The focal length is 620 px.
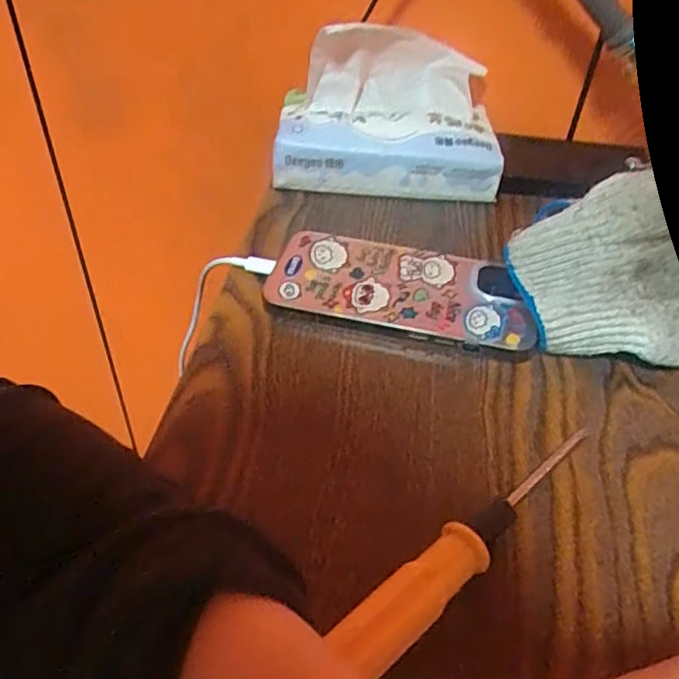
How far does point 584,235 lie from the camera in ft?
0.980

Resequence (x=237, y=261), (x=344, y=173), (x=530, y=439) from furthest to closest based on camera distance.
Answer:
(x=344, y=173) → (x=237, y=261) → (x=530, y=439)

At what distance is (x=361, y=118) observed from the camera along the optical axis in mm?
394

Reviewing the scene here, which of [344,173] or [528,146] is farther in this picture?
[528,146]

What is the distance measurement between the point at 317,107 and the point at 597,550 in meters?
0.302

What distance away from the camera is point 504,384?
301 mm

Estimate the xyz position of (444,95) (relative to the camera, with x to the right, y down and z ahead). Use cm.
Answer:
(6.8, -15.7, 40.1)

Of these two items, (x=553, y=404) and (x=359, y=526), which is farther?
(x=553, y=404)

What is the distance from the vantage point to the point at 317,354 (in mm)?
311

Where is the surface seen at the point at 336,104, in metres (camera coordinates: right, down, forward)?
(-0.002, -0.150, 0.397)

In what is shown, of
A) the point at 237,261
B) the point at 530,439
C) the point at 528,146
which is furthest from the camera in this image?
the point at 528,146

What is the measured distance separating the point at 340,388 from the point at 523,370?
9.2cm

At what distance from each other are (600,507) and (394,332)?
0.405 ft

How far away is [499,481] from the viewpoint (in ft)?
0.863

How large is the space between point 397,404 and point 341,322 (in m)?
0.056

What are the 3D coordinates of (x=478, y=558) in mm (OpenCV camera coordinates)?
(50, 79, 223)

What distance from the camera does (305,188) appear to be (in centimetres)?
40.5

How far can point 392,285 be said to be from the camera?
336 mm

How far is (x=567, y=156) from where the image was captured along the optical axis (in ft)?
1.467

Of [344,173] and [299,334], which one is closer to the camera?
[299,334]

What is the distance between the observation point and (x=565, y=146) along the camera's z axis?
44.9cm

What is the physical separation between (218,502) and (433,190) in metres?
0.246

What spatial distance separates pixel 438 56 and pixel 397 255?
0.151 meters
